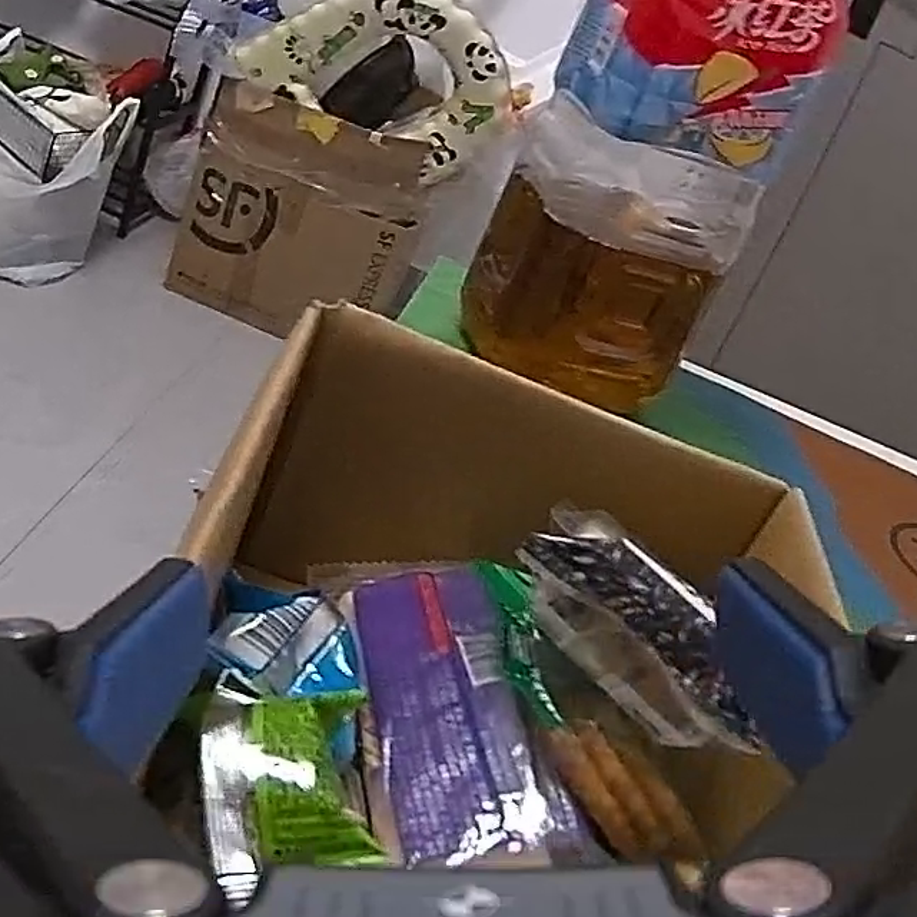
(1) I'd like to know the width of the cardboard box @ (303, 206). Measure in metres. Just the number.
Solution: 0.39
